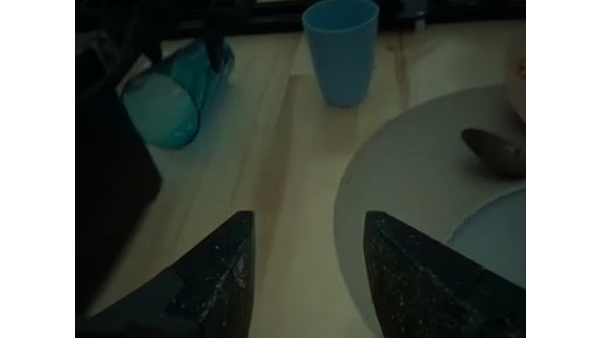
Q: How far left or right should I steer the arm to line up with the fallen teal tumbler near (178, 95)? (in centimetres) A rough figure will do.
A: left: 11 cm
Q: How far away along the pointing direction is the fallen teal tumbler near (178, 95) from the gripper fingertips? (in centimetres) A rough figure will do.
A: 38 cm
